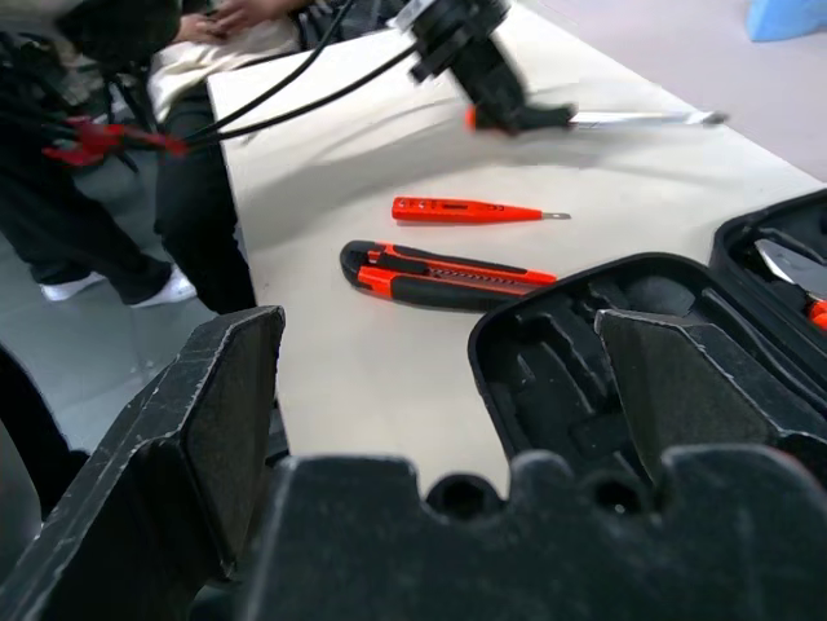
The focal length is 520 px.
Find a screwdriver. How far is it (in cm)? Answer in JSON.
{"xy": [408, 207], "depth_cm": 35.6}
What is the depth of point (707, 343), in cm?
7.2
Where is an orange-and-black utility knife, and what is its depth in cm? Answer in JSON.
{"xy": [401, 272], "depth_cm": 30.9}
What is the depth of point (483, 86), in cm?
37.3
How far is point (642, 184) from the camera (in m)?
0.352
